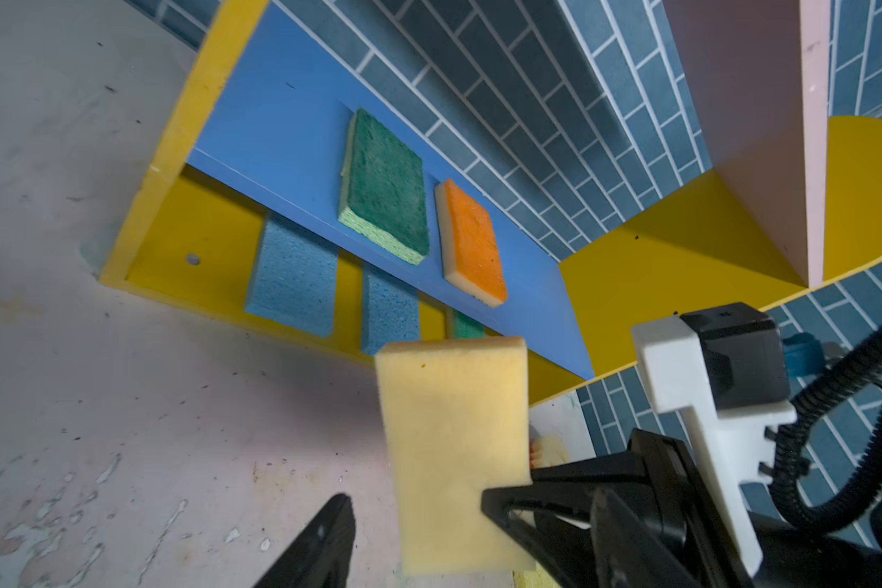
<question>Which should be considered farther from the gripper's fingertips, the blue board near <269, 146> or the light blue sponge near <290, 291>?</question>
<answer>light blue sponge</answer>
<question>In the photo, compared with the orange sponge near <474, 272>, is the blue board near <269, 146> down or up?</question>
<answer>up</answer>
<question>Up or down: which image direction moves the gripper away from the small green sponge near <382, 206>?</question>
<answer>down</answer>
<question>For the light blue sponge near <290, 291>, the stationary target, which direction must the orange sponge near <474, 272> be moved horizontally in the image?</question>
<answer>left</answer>
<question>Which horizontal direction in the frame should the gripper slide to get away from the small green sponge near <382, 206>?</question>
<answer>right</answer>
